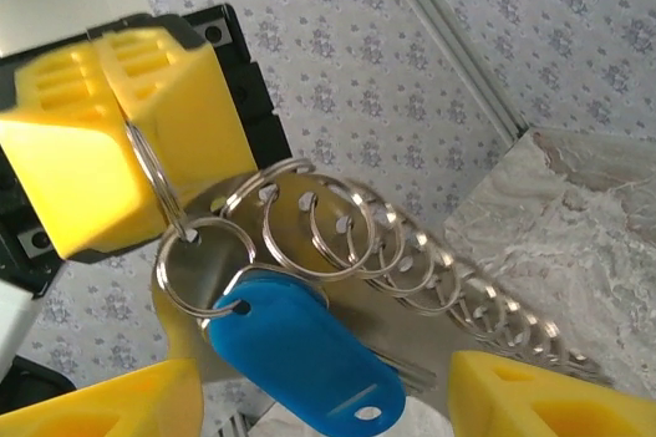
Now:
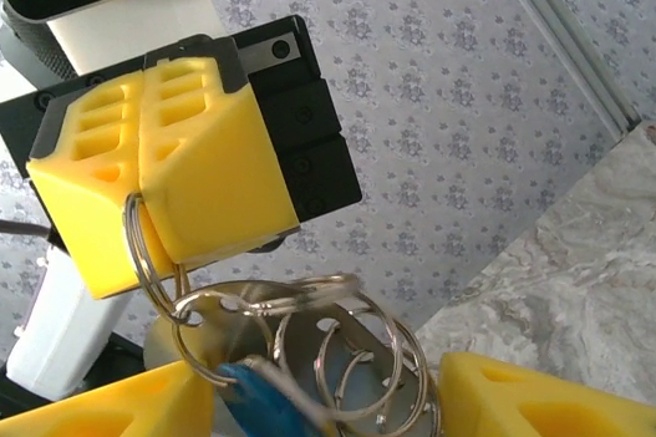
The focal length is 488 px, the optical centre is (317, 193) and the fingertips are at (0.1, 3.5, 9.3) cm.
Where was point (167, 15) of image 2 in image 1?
[97, 1]
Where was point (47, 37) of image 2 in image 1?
out of view
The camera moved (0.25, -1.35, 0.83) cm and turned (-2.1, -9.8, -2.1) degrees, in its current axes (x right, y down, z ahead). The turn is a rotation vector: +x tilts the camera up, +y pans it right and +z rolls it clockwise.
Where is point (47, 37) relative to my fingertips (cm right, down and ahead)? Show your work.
Match in image 1: out of view, so can't triangulate
Depth ≈ 20.6 cm
Right of the camera ≈ -11.5 cm
Down from the camera ≈ -6.7 cm
Offset = (right, down, depth) - fingertips = (-11.5, -6.7, 20.6) - (0.1, 3.5, 9.3) = (-11.6, -10.2, 11.3) cm
Between the fingers? no
